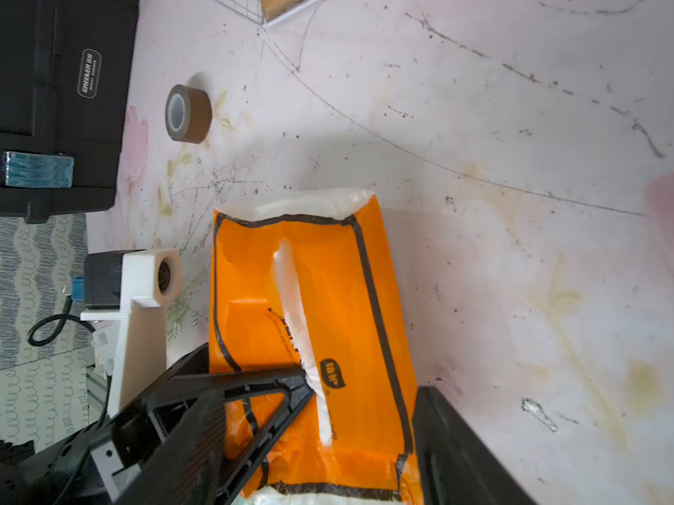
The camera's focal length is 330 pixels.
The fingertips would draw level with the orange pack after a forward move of 3.3 cm.
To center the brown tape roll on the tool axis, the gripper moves 13.5 cm to the left and 3.1 cm up.
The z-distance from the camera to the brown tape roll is 34.7 cm.
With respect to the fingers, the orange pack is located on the right.
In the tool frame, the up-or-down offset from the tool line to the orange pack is 8.8 cm down.
